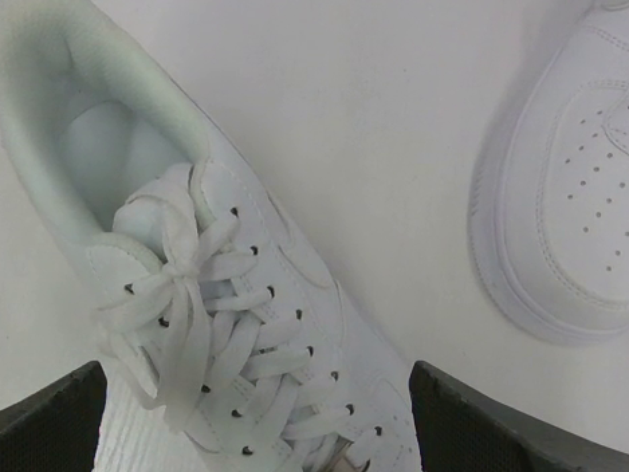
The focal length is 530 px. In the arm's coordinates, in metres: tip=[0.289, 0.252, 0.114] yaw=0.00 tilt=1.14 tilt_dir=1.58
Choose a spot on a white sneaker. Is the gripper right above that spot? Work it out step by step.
White sneaker: at (581, 212)
Where the gripper would land: (255, 384)
Error right in the image ≈ 0.136 m
Error up in the image ≈ 0.075 m
Image right, in the arm's axes = (cos(yaw), sin(yaw)) = (cos(0.00), sin(0.00)) = (1.000, 0.000)
Image up, in the arm's axes = (-sin(yaw), cos(yaw)) = (0.000, 1.000)
Move = error right × image right + error up × image up = 0.136 × (1.000, 0.000) + 0.075 × (0.000, 1.000) = (0.136, 0.075) m
New position = tip + move = (0.289, 0.252) + (0.136, 0.075) = (0.425, 0.327) m
Length of the move = √(0.136² + 0.075²) = 0.155 m
Lined up (within 0.02 m)? 0.155 ≥ 0.02, so no
